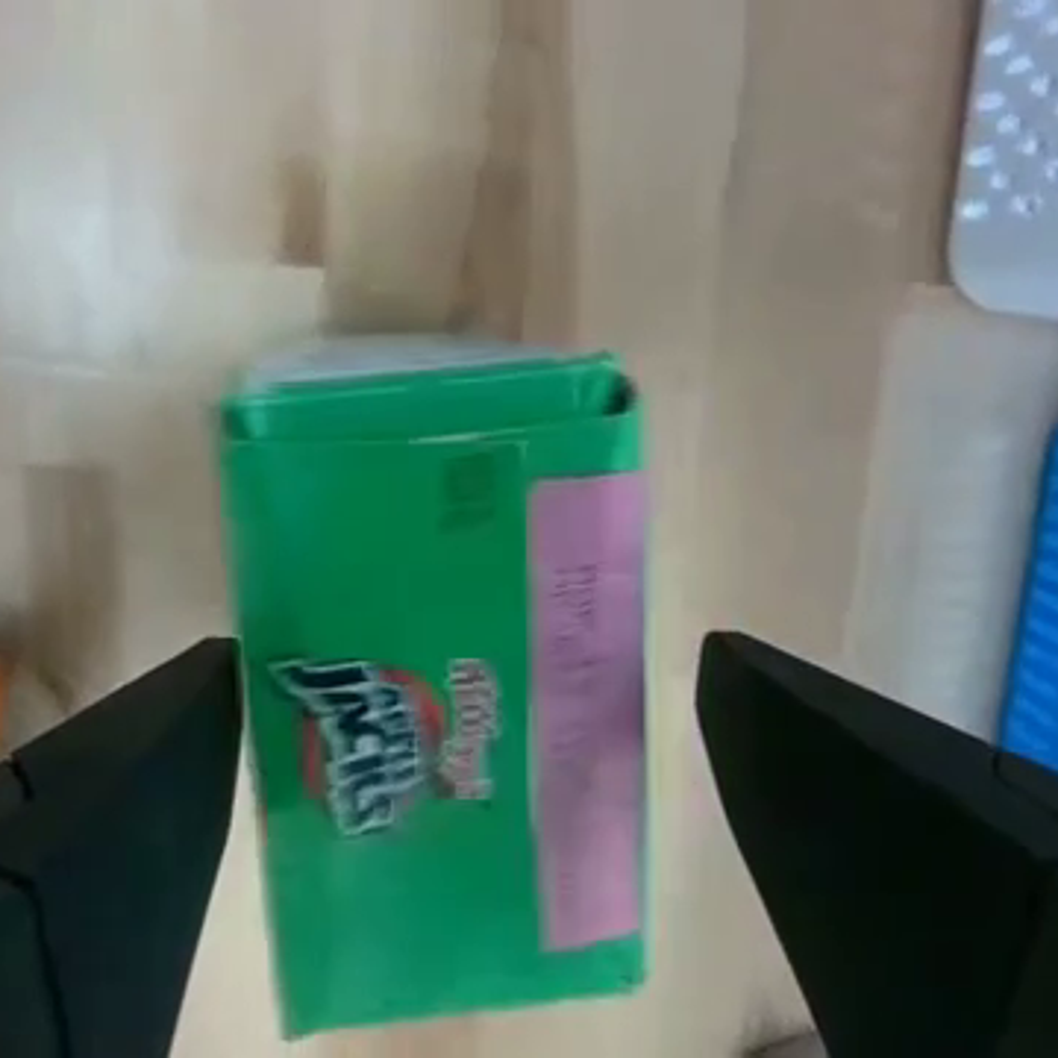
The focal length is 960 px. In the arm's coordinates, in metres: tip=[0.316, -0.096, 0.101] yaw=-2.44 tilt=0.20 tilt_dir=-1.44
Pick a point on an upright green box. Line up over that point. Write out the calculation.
Upright green box: pixel (424, 706)
Going straight down, the gripper lands at: (496, 683)
Gap right in the picture ≈ -0.010 m
Gap up in the picture ≈ 0.002 m
Picture right, in the arm's axes = (cos(yaw), sin(yaw)) = (cos(-2.44), sin(-2.44)) = (-0.764, -0.645)
Picture up, in the arm's axes = (-sin(yaw), cos(yaw)) = (0.645, -0.764)
Move = gap right · picture right + gap up · picture up = -0.010 · (-0.764, -0.645) + 0.002 · (0.645, -0.764) = (0.009, 0.005) m
Target = tip + move = (0.316, -0.096) + (0.009, 0.005) = (0.325, -0.091) m
Distance to move = √(0.009² + 0.005²) = 0.010 m
Already lined up (within 0.02 m)? 0.010 < 0.02, so yes
